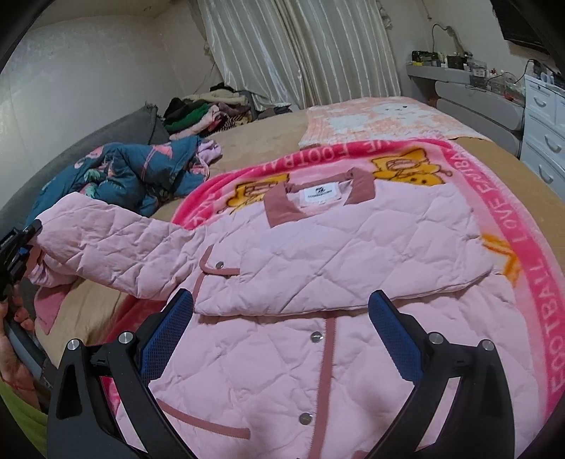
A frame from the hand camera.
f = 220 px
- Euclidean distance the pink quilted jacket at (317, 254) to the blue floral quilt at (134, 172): 82 centimeters
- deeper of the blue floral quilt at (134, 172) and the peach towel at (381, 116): the peach towel
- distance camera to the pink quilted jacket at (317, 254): 28 centimeters
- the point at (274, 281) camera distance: 27 centimeters
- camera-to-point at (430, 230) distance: 25 centimeters
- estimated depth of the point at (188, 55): 194 centimeters
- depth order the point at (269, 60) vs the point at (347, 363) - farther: the point at (269, 60)
